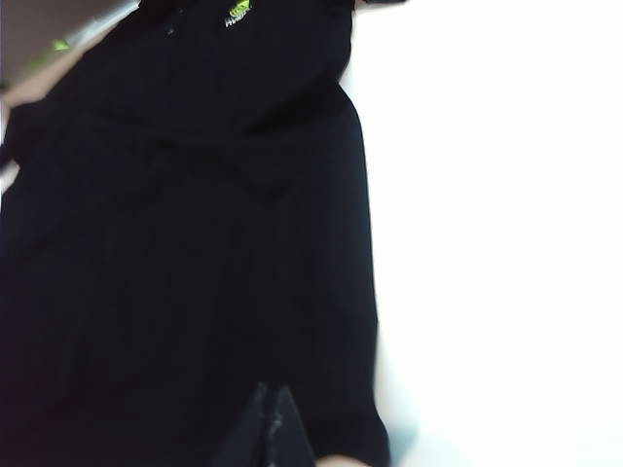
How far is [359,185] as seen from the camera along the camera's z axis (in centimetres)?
28.4

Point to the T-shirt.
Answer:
(186,224)

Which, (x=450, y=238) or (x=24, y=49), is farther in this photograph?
(x=24, y=49)

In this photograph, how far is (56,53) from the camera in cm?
77.7

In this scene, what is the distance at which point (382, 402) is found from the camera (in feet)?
0.70

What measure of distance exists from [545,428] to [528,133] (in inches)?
5.89

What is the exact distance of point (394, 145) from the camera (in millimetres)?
285

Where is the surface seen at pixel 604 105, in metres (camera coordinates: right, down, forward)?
(0.148, -0.066, 0.230)

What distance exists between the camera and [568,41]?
0.857 feet

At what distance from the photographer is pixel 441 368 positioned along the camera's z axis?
20.6 centimetres

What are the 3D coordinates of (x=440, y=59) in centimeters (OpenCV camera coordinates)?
(8.5, -11.8, 30.5)

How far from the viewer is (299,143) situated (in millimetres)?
324

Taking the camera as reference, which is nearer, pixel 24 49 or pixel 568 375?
pixel 568 375

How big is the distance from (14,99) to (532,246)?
2.833 feet

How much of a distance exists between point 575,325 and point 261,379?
0.16m

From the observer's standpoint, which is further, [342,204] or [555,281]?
[342,204]

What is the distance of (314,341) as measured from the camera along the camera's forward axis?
24.3 centimetres

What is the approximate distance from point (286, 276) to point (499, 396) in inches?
5.34
